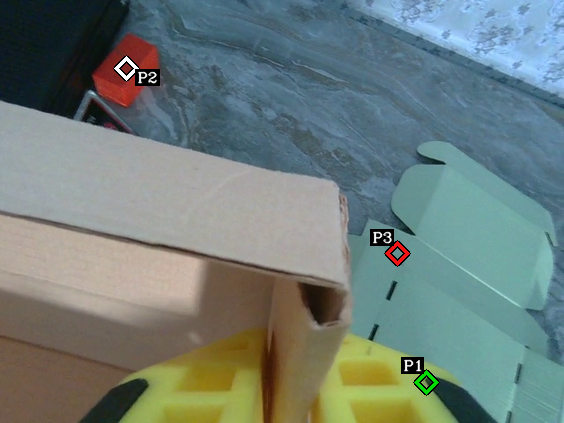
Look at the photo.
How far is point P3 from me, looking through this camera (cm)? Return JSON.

{"estimate_cm": 33.3}

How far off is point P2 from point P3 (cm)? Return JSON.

{"estimate_cm": 30.7}

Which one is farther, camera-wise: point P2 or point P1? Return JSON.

{"estimate": "point P2"}

